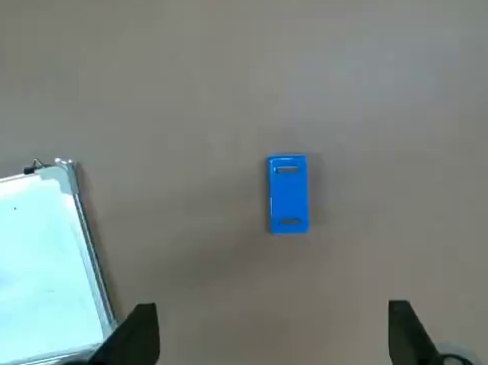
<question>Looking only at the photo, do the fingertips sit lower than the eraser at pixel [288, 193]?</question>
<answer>Yes</answer>
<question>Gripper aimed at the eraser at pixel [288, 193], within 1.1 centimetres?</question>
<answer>No</answer>
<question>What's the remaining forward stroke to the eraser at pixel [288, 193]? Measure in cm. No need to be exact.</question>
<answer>38</answer>
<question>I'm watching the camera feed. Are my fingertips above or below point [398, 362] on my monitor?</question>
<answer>Above</answer>
